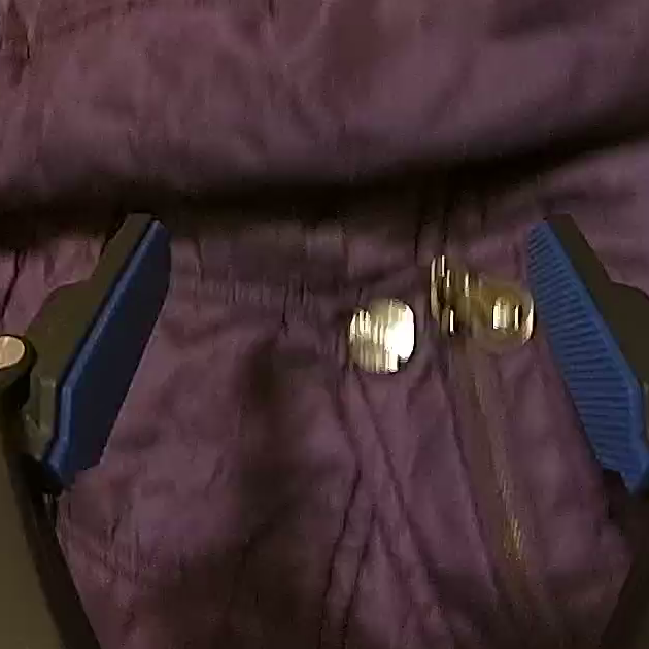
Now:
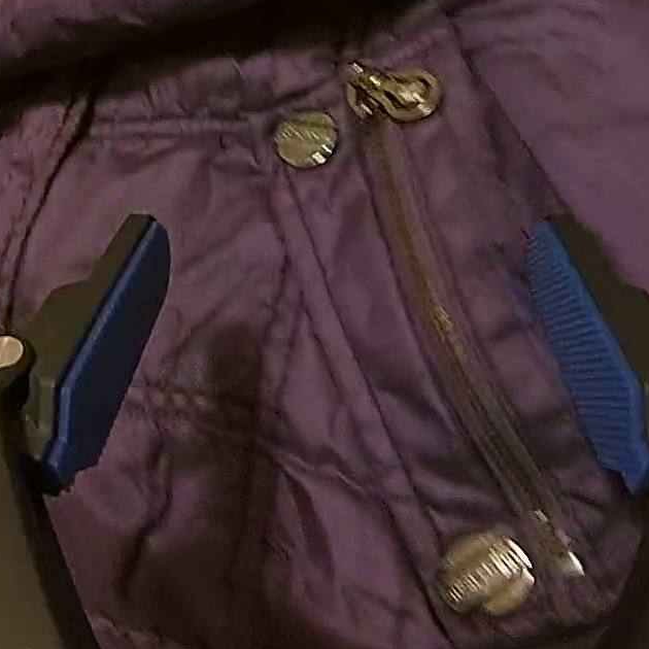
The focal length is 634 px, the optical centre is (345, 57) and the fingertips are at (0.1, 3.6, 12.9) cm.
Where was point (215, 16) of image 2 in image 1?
[281, 187]
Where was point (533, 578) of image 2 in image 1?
out of view
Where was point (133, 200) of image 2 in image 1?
[184, 388]
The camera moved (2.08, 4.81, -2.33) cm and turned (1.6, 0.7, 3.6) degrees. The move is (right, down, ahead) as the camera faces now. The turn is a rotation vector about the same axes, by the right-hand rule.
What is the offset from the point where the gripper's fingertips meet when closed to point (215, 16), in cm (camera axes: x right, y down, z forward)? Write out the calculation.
Same point in image 1: (281, 187)
Lens distortion: small
Without the rotation = (281, 187) rotated by (-1.6, -0.7, -3.6) degrees = (282, 210)
Disparity in y = 210 - 16 = 194 px
Pixels from centre = 210 - 57 = 153 px
Depth = (focal length · move down - pixels from centre · move ahead) / disparity = (634 · 4.81 - 153 · (-2.33)) / 194 = (3049.54 - (-356.49)) / 194 = 3406.03 / 194 = 17.6 cm
Right of the camera = (x - centre x) · depth / focal length = (215 - 345) · 17.6 / 634 = -3.6 cm
Down from the camera = (y - centre y) · depth / focal length = (16 - 57) · 17.6 / 634 = -1.1 cm
Offset = (right, down, depth) - fingertips = (-3.6, -1.1, 17.6) - (0.1, 3.6, 12.9) = (-3.7, -4.7, 4.7) cm
Would closing now pinch that exact spot? no
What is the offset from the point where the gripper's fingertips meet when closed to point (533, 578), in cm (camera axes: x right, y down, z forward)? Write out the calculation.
Same point in image 1: out of view, so can't triangulate
Estimated depth ≈ 7.4 cm
Right of the camera ≈ 3.1 cm
Down from the camera ≈ 8.5 cm
Offset = (right, down, depth) - fingertips = (3.1, 8.5, 7.4) - (0.1, 3.6, 12.9) = (3.0, 4.9, -5.5) cm
Would closing now pinch that exact spot? no
